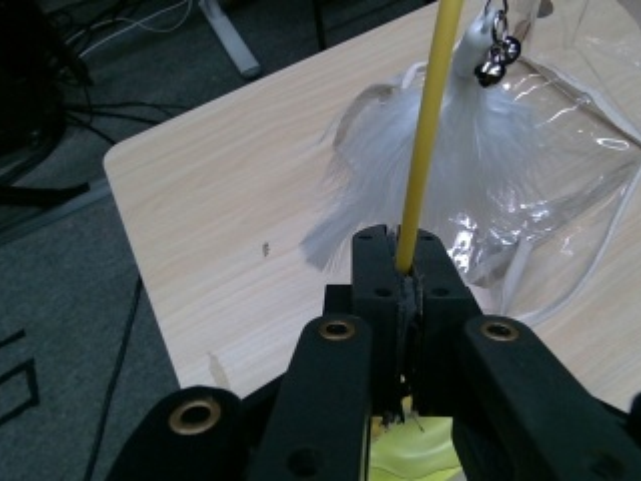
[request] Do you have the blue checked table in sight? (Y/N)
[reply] N
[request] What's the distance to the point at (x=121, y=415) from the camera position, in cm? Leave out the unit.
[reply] 98.5
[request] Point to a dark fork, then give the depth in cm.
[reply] not in frame
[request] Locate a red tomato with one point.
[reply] not in this picture
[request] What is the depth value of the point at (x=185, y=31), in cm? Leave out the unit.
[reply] 166.6
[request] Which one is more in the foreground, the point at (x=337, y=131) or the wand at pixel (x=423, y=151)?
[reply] wand at pixel (x=423, y=151)
